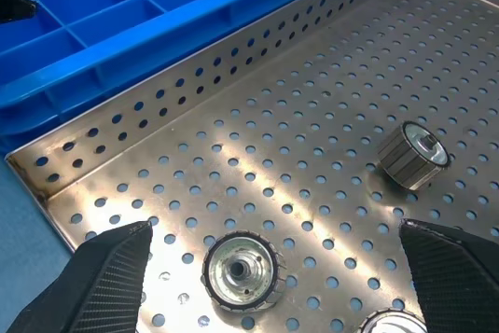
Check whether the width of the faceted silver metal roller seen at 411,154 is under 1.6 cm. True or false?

false

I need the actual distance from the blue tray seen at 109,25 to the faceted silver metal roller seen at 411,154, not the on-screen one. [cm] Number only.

21.7

